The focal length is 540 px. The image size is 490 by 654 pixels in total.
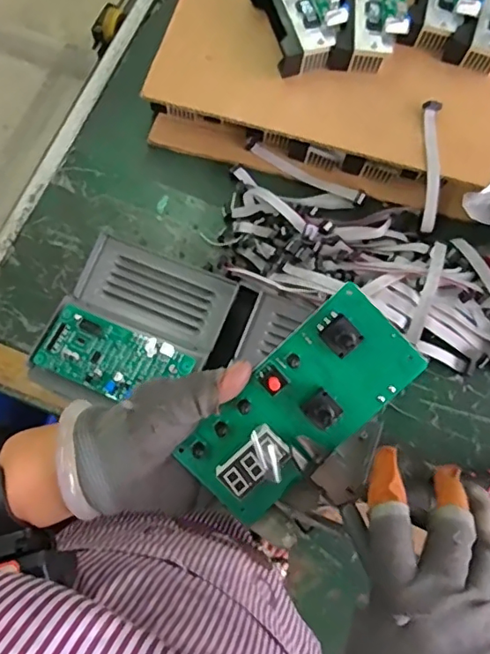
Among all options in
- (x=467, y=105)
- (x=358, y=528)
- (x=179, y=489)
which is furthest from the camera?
(x=467, y=105)

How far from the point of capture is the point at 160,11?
72.1 cm

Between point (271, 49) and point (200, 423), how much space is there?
505mm

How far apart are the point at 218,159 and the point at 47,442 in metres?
0.441

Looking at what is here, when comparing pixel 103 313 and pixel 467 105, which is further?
pixel 467 105

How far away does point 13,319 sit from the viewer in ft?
1.905

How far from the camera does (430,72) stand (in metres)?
0.620

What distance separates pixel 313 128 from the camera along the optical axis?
23.70 inches

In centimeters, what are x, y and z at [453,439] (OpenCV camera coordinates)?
(21.6, 11.7, 56.1)

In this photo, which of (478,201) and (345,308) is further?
(478,201)

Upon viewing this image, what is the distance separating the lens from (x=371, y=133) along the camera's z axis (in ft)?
1.961

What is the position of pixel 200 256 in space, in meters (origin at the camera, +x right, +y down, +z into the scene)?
(-0.051, -0.080, 0.611)

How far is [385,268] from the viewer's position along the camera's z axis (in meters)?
0.568

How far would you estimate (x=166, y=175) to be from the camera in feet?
2.106

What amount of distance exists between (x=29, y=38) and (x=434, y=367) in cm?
68.2

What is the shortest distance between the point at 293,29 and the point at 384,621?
574 millimetres

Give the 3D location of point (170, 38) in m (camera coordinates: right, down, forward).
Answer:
(-0.087, -0.335, 0.629)

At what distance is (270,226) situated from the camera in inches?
24.25

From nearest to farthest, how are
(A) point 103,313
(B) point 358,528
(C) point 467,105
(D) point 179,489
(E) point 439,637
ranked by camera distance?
(E) point 439,637
(B) point 358,528
(D) point 179,489
(A) point 103,313
(C) point 467,105

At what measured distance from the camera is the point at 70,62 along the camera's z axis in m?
0.690

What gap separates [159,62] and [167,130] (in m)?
0.074

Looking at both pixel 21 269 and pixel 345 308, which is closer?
pixel 345 308

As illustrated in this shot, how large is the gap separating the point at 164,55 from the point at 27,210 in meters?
0.237
